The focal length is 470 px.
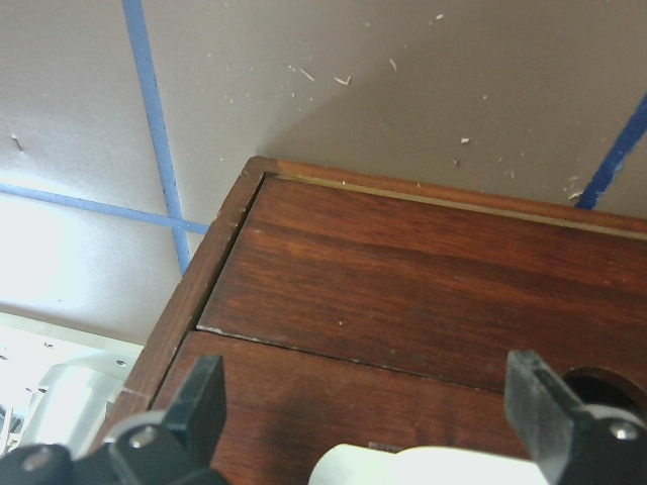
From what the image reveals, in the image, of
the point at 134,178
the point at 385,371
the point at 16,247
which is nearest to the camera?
the point at 385,371

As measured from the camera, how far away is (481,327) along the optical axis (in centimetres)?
18.8

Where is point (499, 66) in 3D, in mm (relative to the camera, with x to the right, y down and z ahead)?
(73, -76, 204)

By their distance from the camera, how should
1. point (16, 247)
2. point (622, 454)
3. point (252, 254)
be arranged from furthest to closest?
1. point (16, 247)
2. point (252, 254)
3. point (622, 454)

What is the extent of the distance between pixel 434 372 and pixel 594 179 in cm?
13.6

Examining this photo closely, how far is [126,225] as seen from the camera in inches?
13.02

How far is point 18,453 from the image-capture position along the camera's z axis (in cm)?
9.0

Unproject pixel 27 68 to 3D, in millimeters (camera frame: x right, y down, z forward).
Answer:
(-163, -93, 253)

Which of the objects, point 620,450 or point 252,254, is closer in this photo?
point 620,450

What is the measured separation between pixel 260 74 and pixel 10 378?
54.2 centimetres

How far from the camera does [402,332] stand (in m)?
0.183

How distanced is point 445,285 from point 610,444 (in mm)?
111

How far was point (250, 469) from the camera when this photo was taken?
0.152 m

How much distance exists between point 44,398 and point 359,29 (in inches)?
20.26

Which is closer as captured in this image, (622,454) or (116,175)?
(622,454)

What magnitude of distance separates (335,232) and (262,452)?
0.102m

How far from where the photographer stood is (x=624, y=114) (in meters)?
0.208

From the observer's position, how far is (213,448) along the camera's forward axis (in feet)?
0.425

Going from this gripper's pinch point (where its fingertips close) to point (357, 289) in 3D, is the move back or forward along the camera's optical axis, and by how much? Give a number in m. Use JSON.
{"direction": "forward", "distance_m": 0.038}

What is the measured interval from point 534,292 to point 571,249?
0.039 m

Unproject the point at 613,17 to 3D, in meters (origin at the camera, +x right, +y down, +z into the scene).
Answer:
(0.109, -0.087, 0.182)

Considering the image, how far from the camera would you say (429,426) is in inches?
6.44

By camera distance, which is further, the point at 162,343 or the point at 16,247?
the point at 16,247

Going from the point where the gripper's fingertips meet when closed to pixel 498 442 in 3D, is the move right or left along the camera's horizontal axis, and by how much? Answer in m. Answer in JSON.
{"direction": "right", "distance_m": 0.046}

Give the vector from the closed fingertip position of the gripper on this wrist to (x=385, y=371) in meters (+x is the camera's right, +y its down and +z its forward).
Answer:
(0.008, 0.009, 0.013)

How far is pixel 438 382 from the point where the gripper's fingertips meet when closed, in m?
0.032

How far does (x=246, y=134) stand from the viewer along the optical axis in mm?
255
